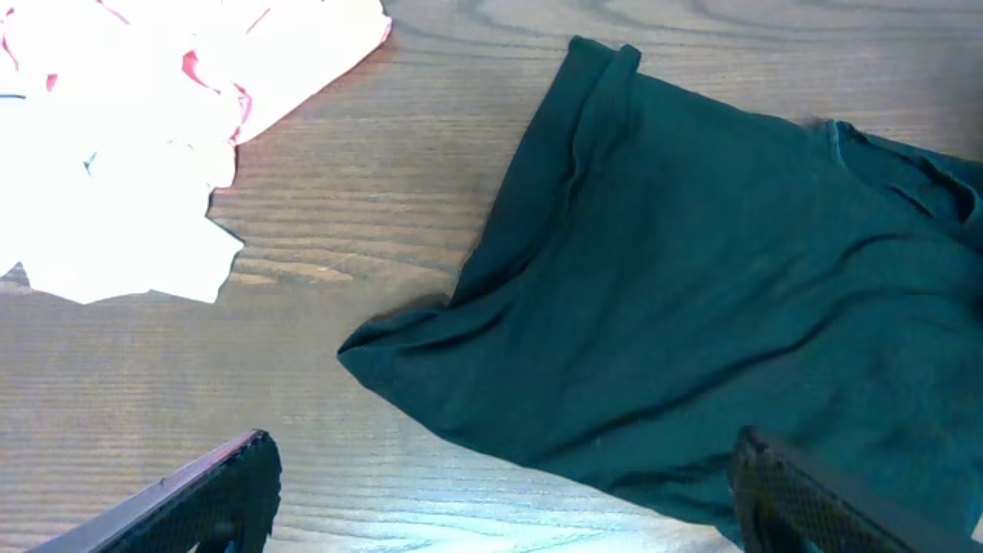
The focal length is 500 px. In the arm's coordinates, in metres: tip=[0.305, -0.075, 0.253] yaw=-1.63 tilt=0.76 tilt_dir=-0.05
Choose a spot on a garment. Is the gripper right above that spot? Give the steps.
Garment: pixel (722, 283)
Spot straight below the gripper: (493, 438)
Error right in the picture ≈ 0.168 m
Error up in the picture ≈ 0.111 m
Picture right, in the arm's axes = (cos(yaw), sin(yaw)) = (cos(-1.63), sin(-1.63)) = (-0.059, -0.998)
Picture up, in the arm's axes = (-sin(yaw), cos(yaw)) = (0.998, -0.059)
Move = error right × picture right + error up × picture up = 0.168 × (-0.059, -0.998) + 0.111 × (0.998, -0.059) = (0.101, -0.174) m
Goal = tip + move = (0.305, -0.075) + (0.101, -0.174) = (0.406, -0.249) m
Length of the move = √(0.101² + (-0.174)²) = 0.201 m
Lined up (within 0.02 m)? 0.201 ≥ 0.02, so no
